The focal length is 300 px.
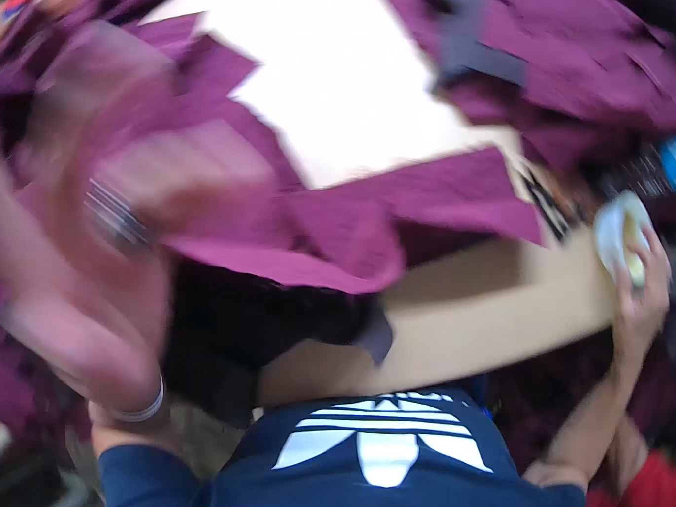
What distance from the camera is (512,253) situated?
0.274 m

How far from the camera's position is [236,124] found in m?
0.249

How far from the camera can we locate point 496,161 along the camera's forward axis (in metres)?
0.279

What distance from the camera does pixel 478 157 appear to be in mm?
279

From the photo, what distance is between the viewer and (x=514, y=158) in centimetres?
28.3

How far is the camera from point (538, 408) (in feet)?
1.747

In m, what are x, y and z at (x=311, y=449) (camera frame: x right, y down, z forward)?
(-0.019, 0.150, 0.195)

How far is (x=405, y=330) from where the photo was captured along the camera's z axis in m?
0.270

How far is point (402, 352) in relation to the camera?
0.270 meters

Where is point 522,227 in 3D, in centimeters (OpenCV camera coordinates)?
(17.2, -2.5, 24.1)

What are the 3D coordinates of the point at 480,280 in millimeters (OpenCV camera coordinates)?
(140, 26, 273)

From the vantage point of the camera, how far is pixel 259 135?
0.253 metres
